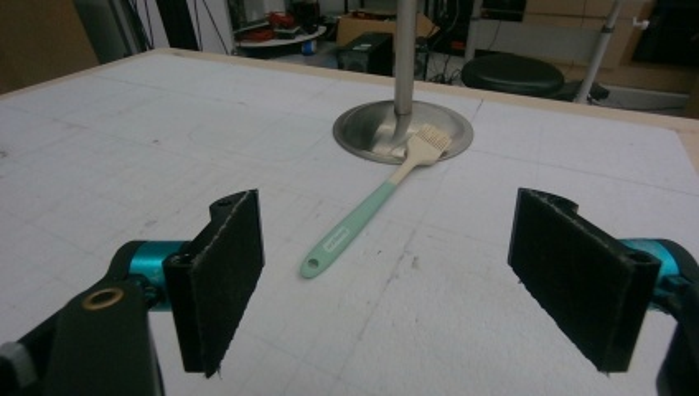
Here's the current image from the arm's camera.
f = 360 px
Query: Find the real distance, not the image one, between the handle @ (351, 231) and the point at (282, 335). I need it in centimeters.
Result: They're about 9 cm apart.
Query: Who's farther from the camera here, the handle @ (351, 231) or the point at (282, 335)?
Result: The handle @ (351, 231) is more distant.
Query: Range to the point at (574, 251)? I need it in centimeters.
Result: Estimated at 8 cm.
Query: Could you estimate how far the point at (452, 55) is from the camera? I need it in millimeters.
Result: Estimated at 2445 mm.
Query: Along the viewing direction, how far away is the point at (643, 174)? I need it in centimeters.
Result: The depth is 30 cm.
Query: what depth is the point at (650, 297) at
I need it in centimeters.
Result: Roughly 6 cm from the viewpoint.
